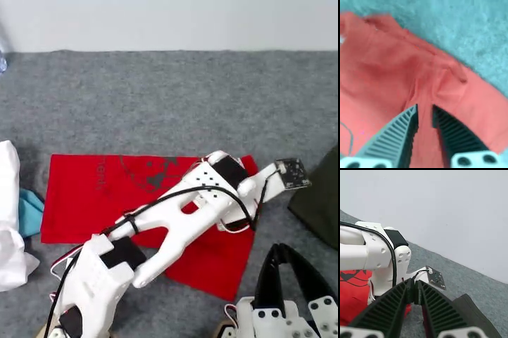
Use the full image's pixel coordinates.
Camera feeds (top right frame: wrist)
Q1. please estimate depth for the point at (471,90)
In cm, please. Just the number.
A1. 15.1

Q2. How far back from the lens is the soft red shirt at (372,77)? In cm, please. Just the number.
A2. 13.0

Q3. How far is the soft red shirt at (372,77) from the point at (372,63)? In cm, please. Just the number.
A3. 1.2

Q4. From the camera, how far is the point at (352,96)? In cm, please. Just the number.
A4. 13.4

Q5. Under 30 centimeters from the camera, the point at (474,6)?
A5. yep

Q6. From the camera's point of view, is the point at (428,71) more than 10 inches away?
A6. nope

